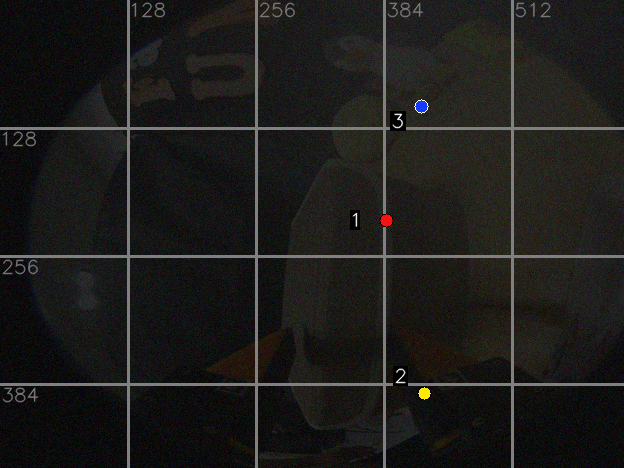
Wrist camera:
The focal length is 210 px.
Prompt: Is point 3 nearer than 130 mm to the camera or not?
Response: nope

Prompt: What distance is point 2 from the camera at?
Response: 54 mm

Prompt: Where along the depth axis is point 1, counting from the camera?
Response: 138 mm

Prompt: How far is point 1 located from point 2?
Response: 121 mm

